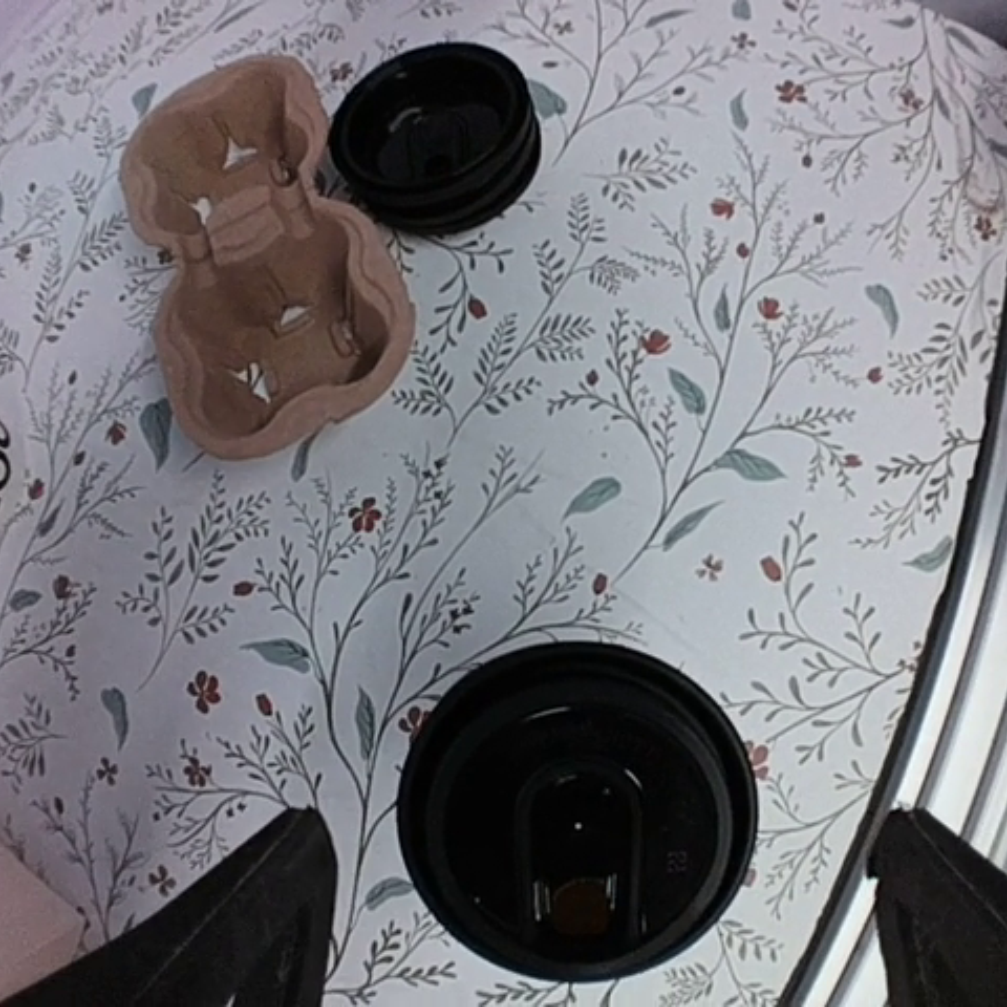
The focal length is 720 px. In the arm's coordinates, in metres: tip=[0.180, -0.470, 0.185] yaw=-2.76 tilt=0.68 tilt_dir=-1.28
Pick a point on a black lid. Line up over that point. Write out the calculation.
Black lid: pixel (577, 796)
Going straight down, the gripper lands at: (586, 786)
Error right in the picture ~ -0.002 m
Error up in the picture ~ -0.002 m
Picture right, in the arm's axes = (cos(yaw), sin(yaw)) = (cos(-2.76), sin(-2.76)) = (-0.928, -0.372)
Picture up, in the arm's axes = (-sin(yaw), cos(yaw)) = (0.372, -0.928)
Move = error right * picture right + error up * picture up = -0.002 * (-0.928, -0.372) + (-0.002) * (0.372, -0.928) = (0.001, 0.003) m
Target = tip + move = (0.180, -0.470) + (0.001, 0.003) = (0.181, -0.467) m
Length of the move = sqrt(0.001**2 + 0.003**2) = 0.003 m
Lined up already (within 0.02 m)? 0.003 < 0.02, so yes
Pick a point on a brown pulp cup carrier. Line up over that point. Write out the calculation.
Brown pulp cup carrier: pixel (284, 319)
Going straight down, the gripper lands at: (586, 786)
Error right in the picture ~ -0.134 m
Error up in the picture ~ 0.173 m
Picture right, in the arm's axes = (cos(yaw), sin(yaw)) = (cos(-2.76), sin(-2.76)) = (-0.928, -0.372)
Picture up, in the arm's axes = (-sin(yaw), cos(yaw)) = (0.372, -0.928)
Move = error right * picture right + error up * picture up = -0.134 * (-0.928, -0.372) + 0.173 * (0.372, -0.928) = (0.189, -0.111) m
Target = tip + move = (0.180, -0.470) + (0.189, -0.111) = (0.369, -0.581) m
Length of the move = sqrt(0.189**2 + (-0.111)**2) = 0.219 m
Lined up already (within 0.02 m)? 0.219 >= 0.02, so no
